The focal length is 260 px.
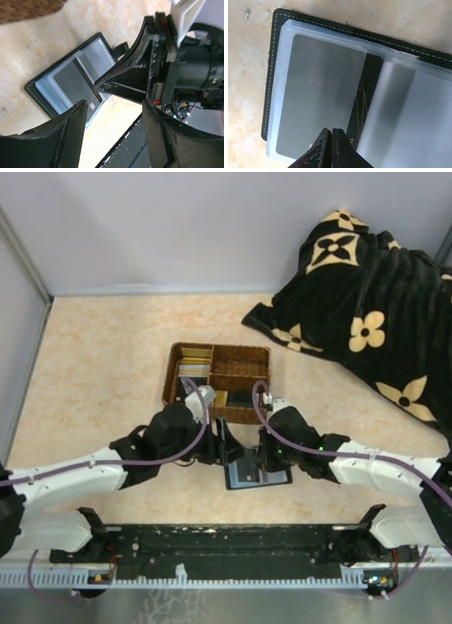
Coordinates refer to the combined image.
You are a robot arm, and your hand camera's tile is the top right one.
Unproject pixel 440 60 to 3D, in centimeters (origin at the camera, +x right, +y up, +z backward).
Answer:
(5.5, 1.3, -14.2)

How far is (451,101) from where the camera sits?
0.142m

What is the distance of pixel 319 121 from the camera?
180mm

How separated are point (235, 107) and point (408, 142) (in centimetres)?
15.2

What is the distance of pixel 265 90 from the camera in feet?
0.676

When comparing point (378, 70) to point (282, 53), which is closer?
point (378, 70)

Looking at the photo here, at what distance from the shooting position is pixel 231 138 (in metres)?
0.237

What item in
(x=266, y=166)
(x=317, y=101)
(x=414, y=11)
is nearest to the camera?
(x=414, y=11)

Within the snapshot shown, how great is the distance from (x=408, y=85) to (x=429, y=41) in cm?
2.7

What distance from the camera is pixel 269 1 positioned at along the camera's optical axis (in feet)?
0.614

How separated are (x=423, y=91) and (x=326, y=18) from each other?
7.7cm

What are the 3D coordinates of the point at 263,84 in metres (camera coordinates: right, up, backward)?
(-0.061, 0.000, -0.206)

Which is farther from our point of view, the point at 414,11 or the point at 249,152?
the point at 249,152

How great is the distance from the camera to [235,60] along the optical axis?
21.4 centimetres

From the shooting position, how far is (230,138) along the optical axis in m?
0.237

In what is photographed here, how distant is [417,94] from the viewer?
0.149 meters
